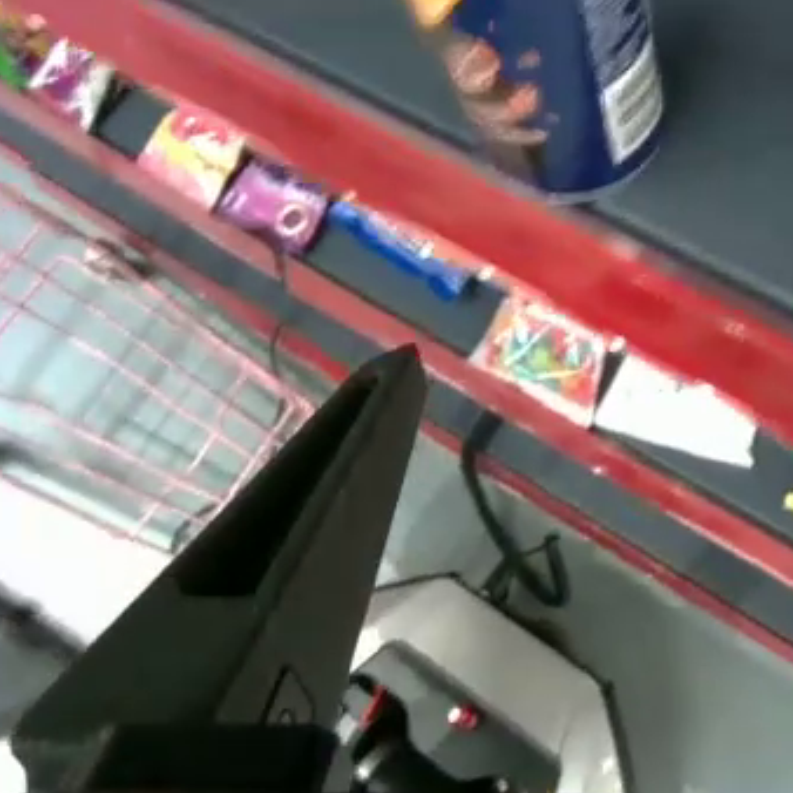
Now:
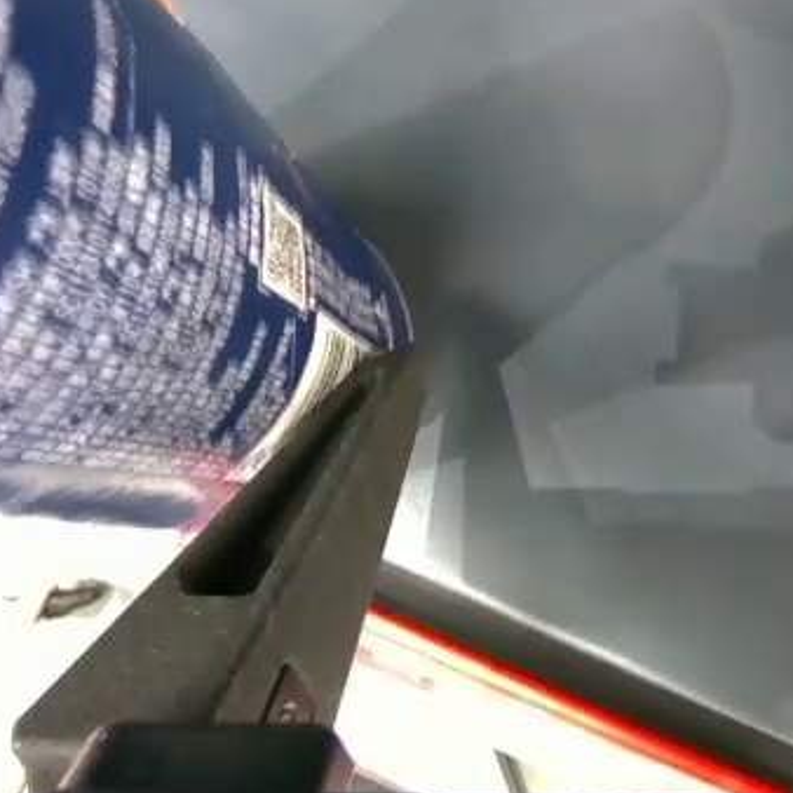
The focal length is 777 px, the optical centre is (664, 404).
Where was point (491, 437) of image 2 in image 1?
[660, 148]
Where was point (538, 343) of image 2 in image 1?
[692, 103]
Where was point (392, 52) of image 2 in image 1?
out of view
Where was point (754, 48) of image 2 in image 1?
out of view
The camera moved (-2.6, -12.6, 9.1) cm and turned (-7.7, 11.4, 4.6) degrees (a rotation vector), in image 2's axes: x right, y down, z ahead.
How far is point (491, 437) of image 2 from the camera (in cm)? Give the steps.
In image 1: (660, 148)
Lens distortion: small
Corrected for the turn = (660, 148) rotated by (7.7, -11.4, -4.6) degrees = (471, 26)
Disparity in y = 26 − 437 = -411 px
Pixels from centre = 26 − 404 = -378 px
Depth = (focal length × move down − pixels from centre × move ahead) / disparity = (777 × (-12.6) − (-378) × 9.1) / (-411) = (-9790.2 − (-3439.8)) / (-411) = -6350.4 / (-411) = 15.5 cm
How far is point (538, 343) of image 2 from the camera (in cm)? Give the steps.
In image 1: (692, 103)
Lens distortion: small
Corrected for the turn = (692, 103) rotated by (7.7, -11.4, -4.6) degrees = (502, -26)
Disparity in y = -26 − 343 = -369 px
Pixels from centre = -26 − 404 = -430 px
Depth = (focal length × move down − pixels from centre × move ahead) / disparity = (777 × (-12.6) − (-430) × 9.1) / (-369) = (-9790.2 − (-3913)) / (-369) = -5877.2 / (-369) = 15.9 cm
